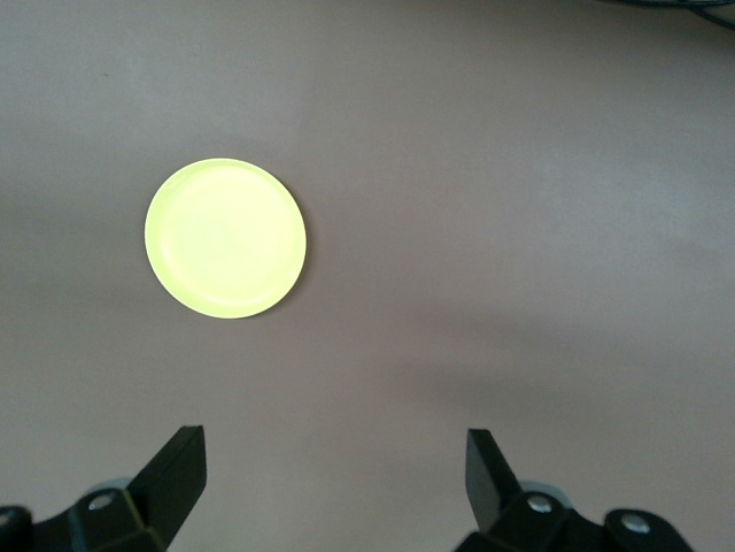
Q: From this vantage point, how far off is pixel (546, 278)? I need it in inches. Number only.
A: 21.1
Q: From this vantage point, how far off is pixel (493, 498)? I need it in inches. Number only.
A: 4.6
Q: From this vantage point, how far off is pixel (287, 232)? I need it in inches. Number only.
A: 20.4
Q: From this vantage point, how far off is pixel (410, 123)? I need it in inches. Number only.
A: 19.8
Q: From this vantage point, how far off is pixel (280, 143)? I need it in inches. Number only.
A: 19.8
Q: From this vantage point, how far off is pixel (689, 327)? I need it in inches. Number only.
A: 21.5
